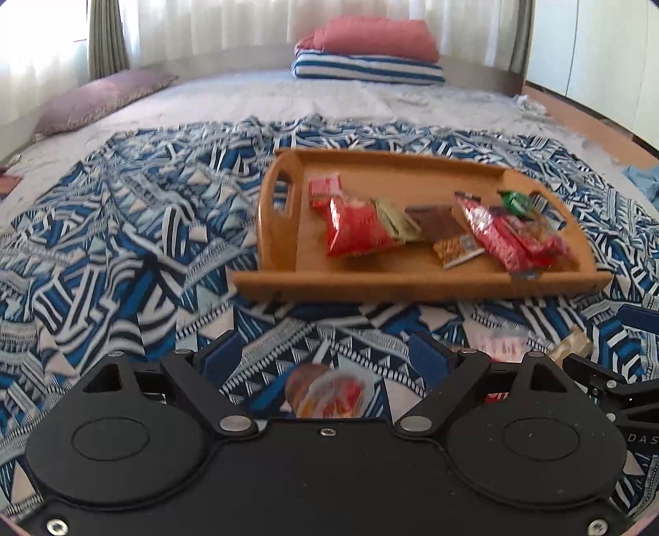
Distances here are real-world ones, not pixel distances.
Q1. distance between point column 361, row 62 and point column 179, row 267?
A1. Just about 1.162 m.

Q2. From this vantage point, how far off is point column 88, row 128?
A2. It's roughly 0.729 m from the lens.

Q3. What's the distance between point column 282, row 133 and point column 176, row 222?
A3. Somewhere around 0.296 m.

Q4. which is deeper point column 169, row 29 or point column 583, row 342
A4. Point column 169, row 29 sits farther back.

